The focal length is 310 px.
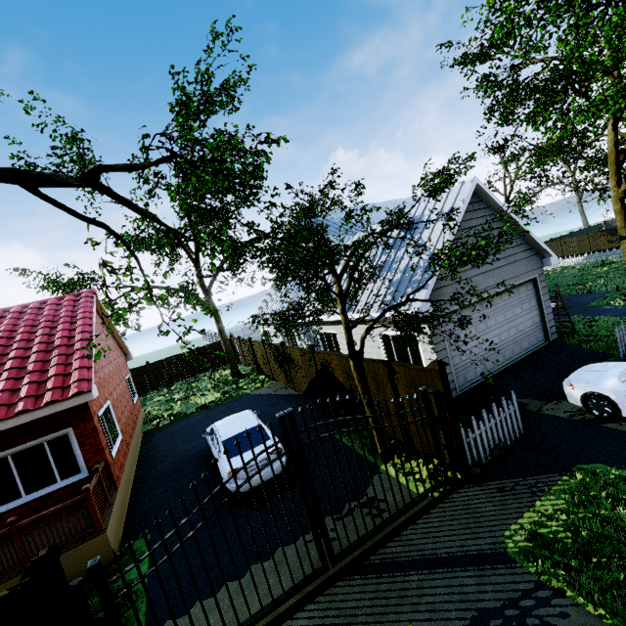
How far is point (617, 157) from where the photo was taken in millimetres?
14305

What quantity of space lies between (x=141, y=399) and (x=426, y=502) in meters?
22.8

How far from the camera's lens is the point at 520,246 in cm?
1099

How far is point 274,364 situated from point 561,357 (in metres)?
12.7

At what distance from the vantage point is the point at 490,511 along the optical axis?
228 inches

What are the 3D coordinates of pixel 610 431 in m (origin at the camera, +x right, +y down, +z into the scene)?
(6.62, 2.64, 6.95)

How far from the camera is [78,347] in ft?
30.7

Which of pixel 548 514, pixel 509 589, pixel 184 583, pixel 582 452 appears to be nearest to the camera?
pixel 509 589

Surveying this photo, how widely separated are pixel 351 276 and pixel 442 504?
538 cm

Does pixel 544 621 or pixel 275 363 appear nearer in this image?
pixel 544 621

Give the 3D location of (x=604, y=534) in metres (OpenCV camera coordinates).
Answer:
(4.47, 3.39, 4.79)

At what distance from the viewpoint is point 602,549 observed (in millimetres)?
4672

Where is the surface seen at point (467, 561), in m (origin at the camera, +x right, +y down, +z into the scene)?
(2.46, 3.97, 4.99)

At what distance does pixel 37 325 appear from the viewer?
10.6m

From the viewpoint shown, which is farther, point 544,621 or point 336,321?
point 336,321

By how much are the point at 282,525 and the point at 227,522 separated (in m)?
1.47

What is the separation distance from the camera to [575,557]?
466cm

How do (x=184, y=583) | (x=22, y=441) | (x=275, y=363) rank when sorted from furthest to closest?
(x=275, y=363), (x=22, y=441), (x=184, y=583)

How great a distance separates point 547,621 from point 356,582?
2.60m

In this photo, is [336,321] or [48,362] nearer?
[48,362]

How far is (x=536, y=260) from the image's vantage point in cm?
1134

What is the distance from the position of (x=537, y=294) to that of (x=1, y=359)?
1752 cm

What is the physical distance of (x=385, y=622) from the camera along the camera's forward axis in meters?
4.46
